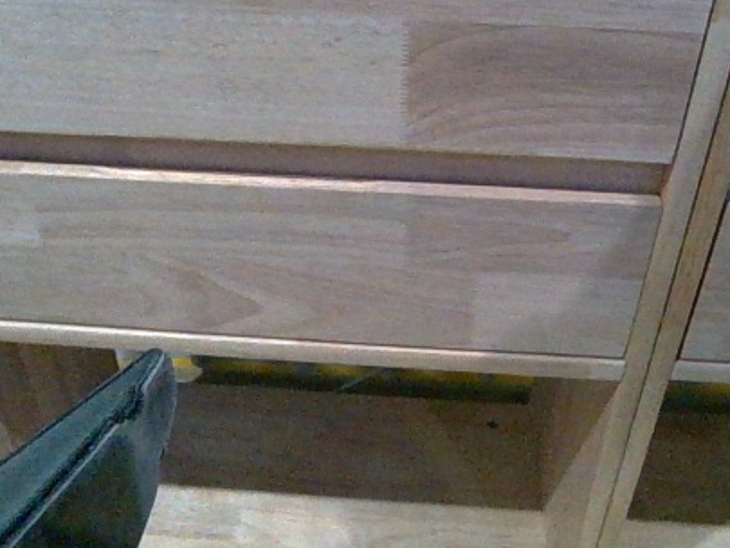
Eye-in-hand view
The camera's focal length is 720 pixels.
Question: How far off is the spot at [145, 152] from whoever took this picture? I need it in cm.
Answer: Around 46.2 cm.

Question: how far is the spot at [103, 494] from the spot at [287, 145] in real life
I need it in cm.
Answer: Straight line: 37.8 cm.

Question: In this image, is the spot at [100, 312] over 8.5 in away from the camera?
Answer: Yes

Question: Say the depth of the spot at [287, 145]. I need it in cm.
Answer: Roughly 44.6 cm from the viewpoint.

